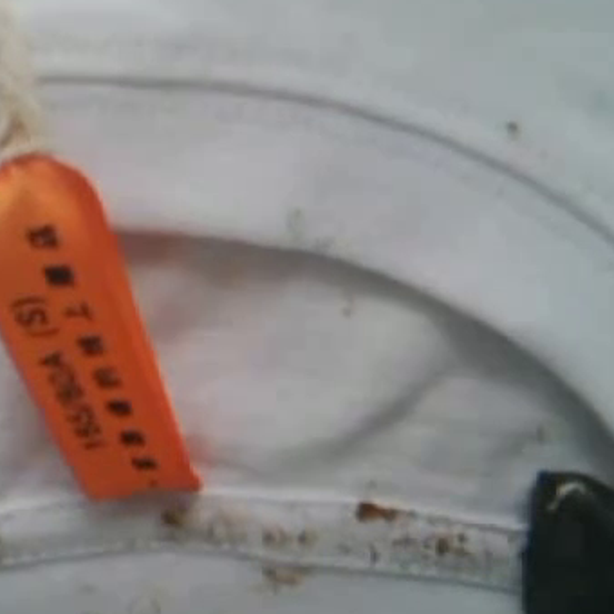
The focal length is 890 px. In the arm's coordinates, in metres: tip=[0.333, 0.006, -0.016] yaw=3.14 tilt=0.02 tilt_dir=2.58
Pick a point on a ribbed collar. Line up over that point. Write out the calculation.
Ribbed collar: pixel (208, 571)
Spot straight below the gripper: (197, 532)
Offset right in the image ≈ 0.002 m
Offset up in the image ≈ -0.008 m
Image right, in the arm's axes = (cos(yaw), sin(yaw)) = (cos(3.14), sin(3.14)) = (-1.000, 0.002)
Image up, in the arm's axes = (-sin(yaw), cos(yaw)) = (-0.002, -1.000)
Move = offset right * image right + offset up * image up = 0.002 * (-1.000, 0.002) + (-0.008) * (-0.002, -1.000) = (-0.002, 0.008) m
Goal = tip + move = (0.333, 0.006) + (-0.002, 0.008) = (0.331, 0.014) m
Distance to move = sqrt((-0.002)^2 + 0.008^2) = 0.008 m
Lined up before the move (within 0.02 m)? 0.008 < 0.02, so yes
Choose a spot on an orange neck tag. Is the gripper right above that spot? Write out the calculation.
Orange neck tag: pixel (73, 333)
Spot straight below the gripper: (197, 532)
Offset right in the image ≈ -0.014 m
Offset up in the image ≈ 0.035 m
Image right, in the arm's axes = (cos(yaw), sin(yaw)) = (cos(3.14), sin(3.14)) = (-1.000, 0.002)
Image up, in the arm's axes = (-sin(yaw), cos(yaw)) = (-0.002, -1.000)
Move = offset right * image right + offset up * image up = -0.014 * (-1.000, 0.002) + 0.035 * (-0.002, -1.000) = (0.014, -0.035) m
Goal = tip + move = (0.333, 0.006) + (0.014, -0.035) = (0.347, -0.029) m
Distance to move = sqrt(0.014^2 + (-0.035)^2) = 0.038 m
Lined up (within 0.02 m)? 0.038 >= 0.02, so no
